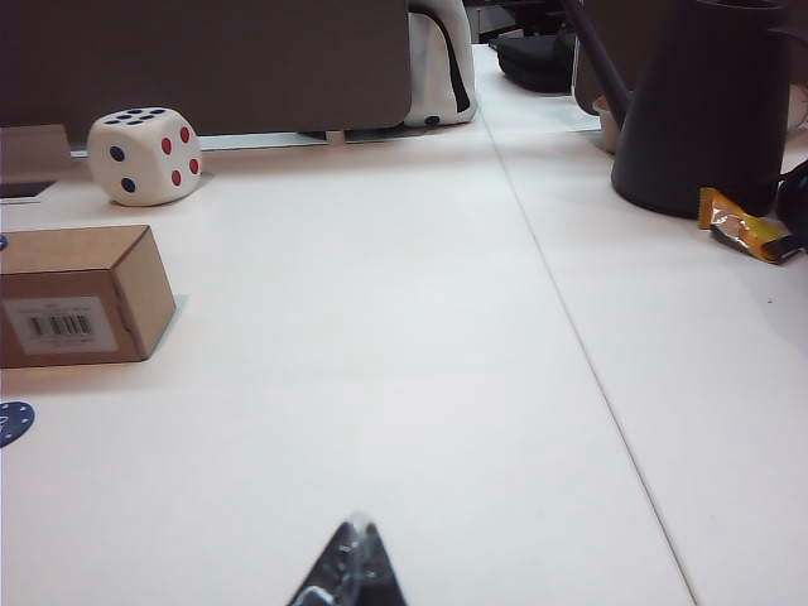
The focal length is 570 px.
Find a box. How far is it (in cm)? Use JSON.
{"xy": [78, 293], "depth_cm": 34.4}
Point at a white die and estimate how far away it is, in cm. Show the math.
Position in the image: (143, 154)
Edges: (145, 107), (145, 206)
Apparent size = 206 - 107 = 99 px
Real size: about 10.4 cm
Distance from the camera = focal length * real size / apparent size = 570 * 10.4 / 99 = 59.9 cm
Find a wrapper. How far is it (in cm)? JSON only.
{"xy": [745, 229], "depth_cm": 46.9}
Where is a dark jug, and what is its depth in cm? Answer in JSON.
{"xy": [705, 100], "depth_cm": 48.5}
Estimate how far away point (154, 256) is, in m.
0.39
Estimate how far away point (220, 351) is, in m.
0.38
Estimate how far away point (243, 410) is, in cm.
32.6
